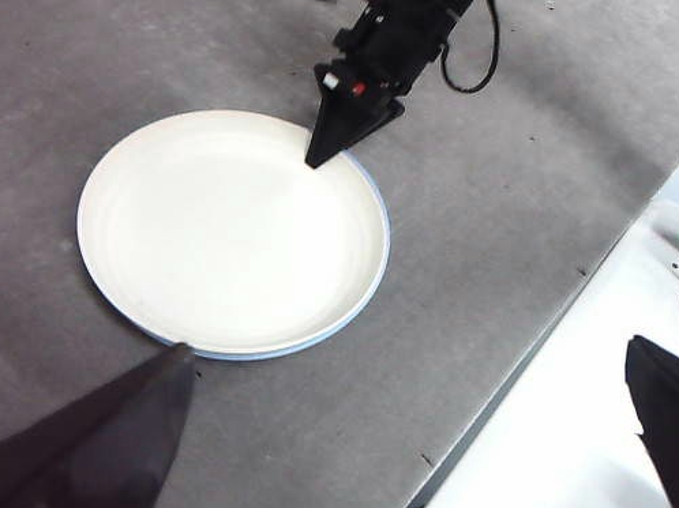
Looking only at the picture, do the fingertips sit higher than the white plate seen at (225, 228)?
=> No.
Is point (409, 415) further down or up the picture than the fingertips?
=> Down.
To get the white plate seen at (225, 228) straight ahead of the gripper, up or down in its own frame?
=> Down.
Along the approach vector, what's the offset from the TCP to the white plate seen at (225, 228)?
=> Approximately 33.2 centimeters.
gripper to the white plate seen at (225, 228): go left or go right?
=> Left.
